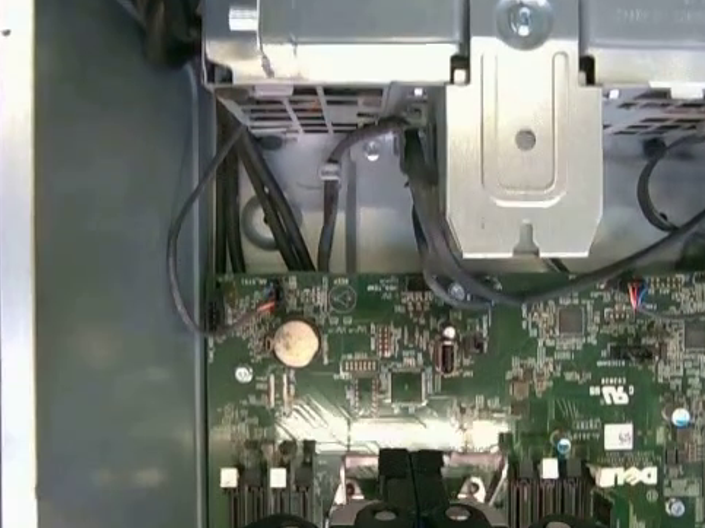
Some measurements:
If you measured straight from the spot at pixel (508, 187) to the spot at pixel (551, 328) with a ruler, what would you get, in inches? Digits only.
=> 4.2
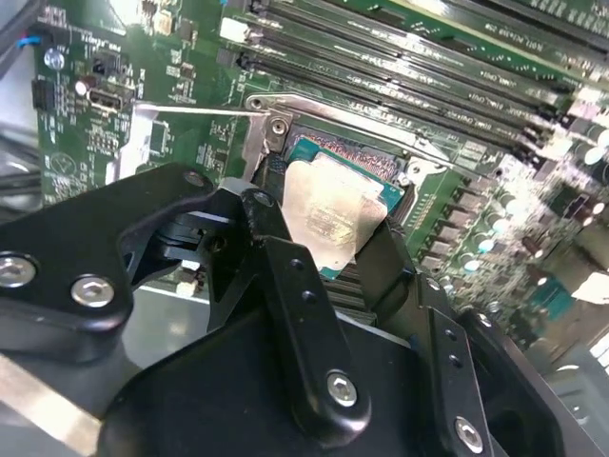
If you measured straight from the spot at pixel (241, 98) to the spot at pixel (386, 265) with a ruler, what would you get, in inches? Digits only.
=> 3.9
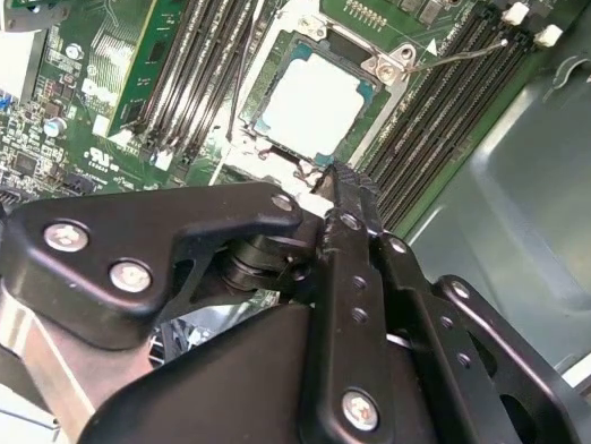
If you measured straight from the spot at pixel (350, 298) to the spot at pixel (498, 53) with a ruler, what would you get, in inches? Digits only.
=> 7.5
